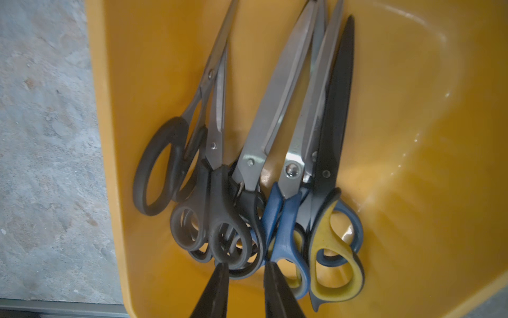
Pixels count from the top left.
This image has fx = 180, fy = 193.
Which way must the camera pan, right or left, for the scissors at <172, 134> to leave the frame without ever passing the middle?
Right.
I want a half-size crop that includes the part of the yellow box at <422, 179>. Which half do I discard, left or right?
Left.
